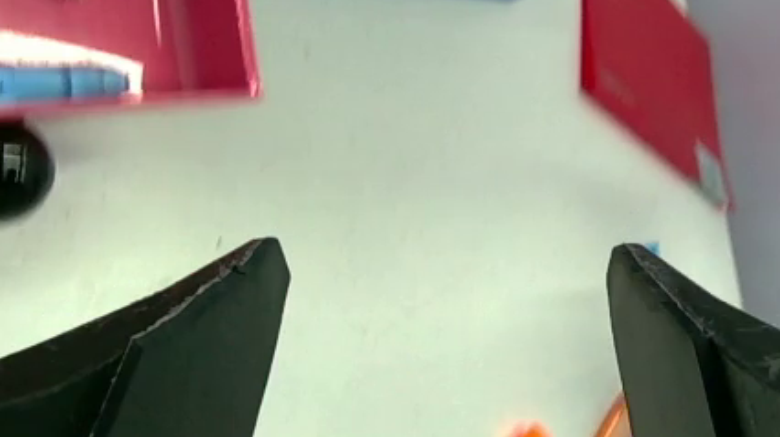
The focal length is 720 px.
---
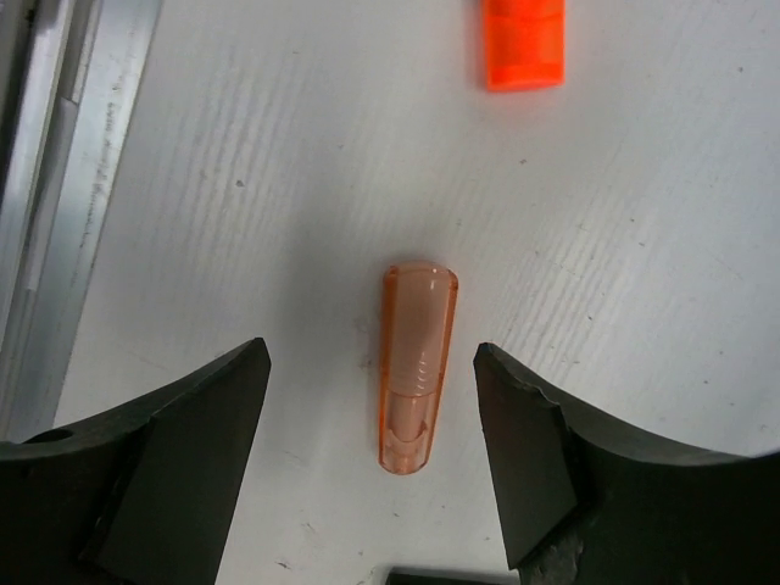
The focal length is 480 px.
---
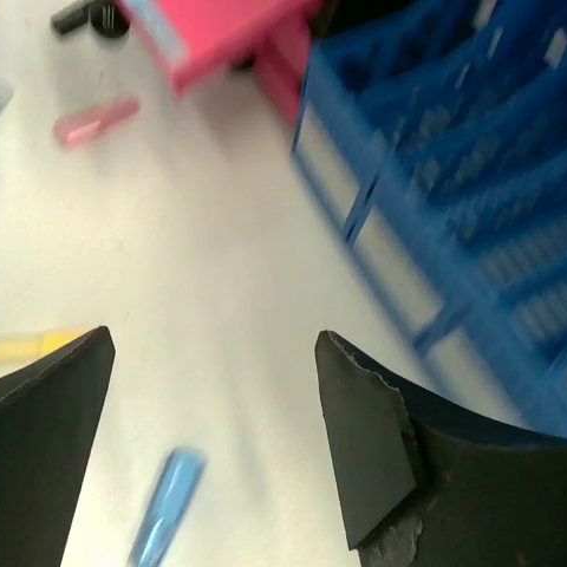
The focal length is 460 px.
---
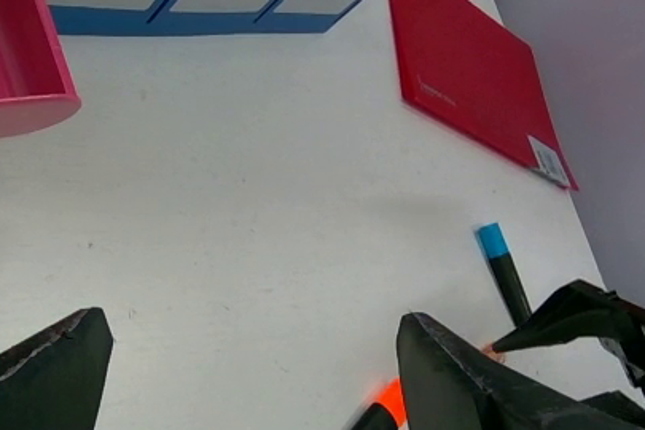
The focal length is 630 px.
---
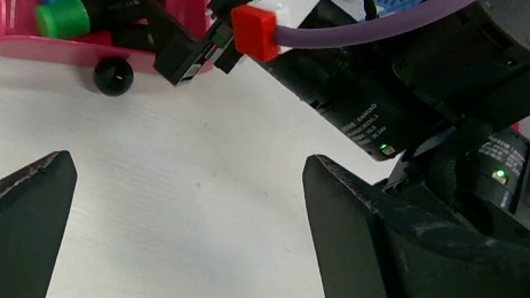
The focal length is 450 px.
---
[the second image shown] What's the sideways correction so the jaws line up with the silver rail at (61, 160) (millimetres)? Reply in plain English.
The arm's lateral step to align the jaws with the silver rail at (61, 160) is 107 mm left.
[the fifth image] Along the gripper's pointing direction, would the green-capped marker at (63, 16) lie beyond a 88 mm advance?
yes
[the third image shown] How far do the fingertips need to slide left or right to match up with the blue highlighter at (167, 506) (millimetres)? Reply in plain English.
The TCP must translate sideways to align with the blue highlighter at (167, 506), by 40 mm left.
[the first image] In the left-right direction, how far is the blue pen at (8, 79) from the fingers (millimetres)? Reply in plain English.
The TCP must translate sideways to align with the blue pen at (8, 79), by 121 mm left.
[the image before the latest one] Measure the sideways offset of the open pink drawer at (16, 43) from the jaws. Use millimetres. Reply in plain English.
The lateral offset of the open pink drawer at (16, 43) from the gripper fingertips is 114 mm left.
